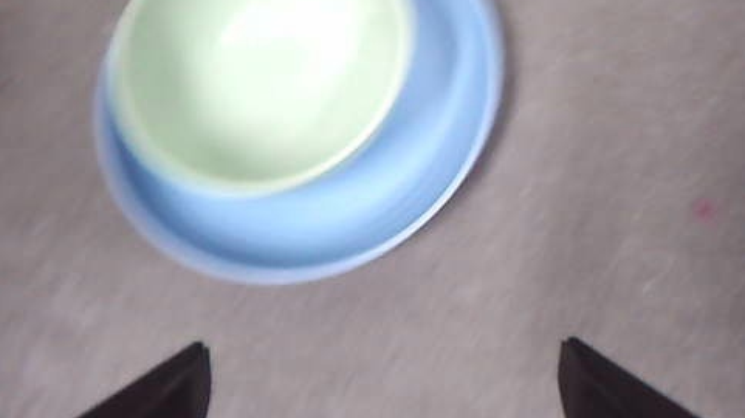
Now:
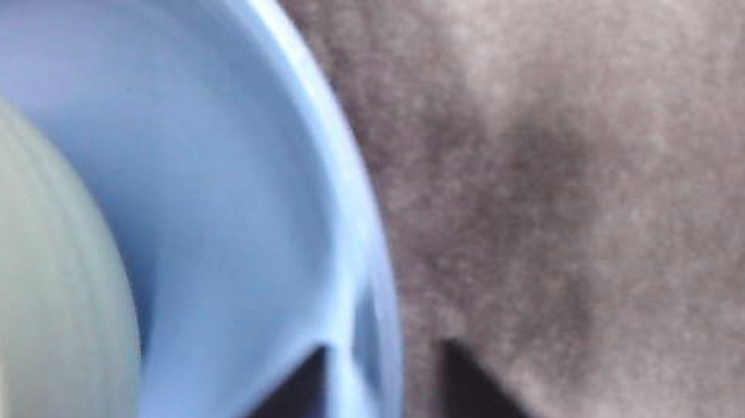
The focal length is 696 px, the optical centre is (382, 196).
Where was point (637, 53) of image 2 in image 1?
[565, 20]
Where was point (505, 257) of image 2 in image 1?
[518, 80]
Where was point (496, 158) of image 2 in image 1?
[517, 48]
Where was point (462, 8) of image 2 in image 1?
[507, 1]
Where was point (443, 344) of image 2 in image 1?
on the gripper
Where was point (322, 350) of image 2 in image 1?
on the gripper
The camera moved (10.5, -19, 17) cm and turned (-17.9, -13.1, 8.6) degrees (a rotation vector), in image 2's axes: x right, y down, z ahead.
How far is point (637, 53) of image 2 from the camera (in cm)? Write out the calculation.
Match in image 1: (565, 20)
Lens distortion: small
Without the rotation = (565, 20) rotated by (17.9, 13.1, -8.6) degrees = (740, -322)
Parallax in y = -322 - 53 = -375 px
Pixels from centre = -322 - 196 = -518 px
Depth = (focal length * move down - pixels from centre * move ahead) / parallax = (696 * (-19) - (-518) * 17) / (-375) = (-13224 - (-8806)) / (-375) = -4418 / (-375) = 11.8 cm
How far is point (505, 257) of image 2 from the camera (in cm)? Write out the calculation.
Match in image 1: (518, 80)
Lens distortion: small
Without the rotation = (518, 80) rotated by (17.9, 13.1, -8.6) degrees = (681, -222)
Parallax in y = -222 - 257 = -479 px
Pixels from centre = -222 - 196 = -418 px
Depth = (focal length * move down - pixels from centre * move ahead) / parallax = (696 * (-19) - (-418) * 17) / (-479) = (-13224 - (-7106)) / (-479) = -6118 / (-479) = 12.8 cm
